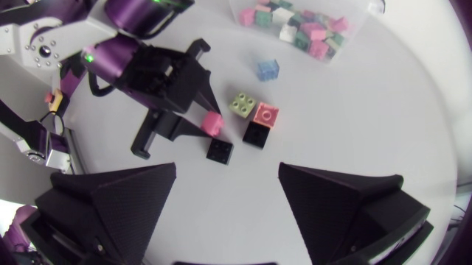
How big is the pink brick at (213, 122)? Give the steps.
Actual size ~ 3.3 cm
Edge pixels: (207, 133), (218, 114)
Size in the image = sqrt((218 - 207)**2 + (133 - 114)**2) = 22 px
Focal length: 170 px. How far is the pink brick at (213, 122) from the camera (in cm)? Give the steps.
Depth = focal length * actual size / size in the image = 170 * 3.3 / 22 = 25.5 cm
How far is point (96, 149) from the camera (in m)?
0.295
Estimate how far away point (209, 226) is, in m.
0.223
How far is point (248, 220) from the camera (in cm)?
21.9
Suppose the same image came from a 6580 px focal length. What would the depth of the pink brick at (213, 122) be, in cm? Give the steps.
Depth = focal length * actual size / size in the image = 6580 * 3.3 / 22 = 987.0 cm
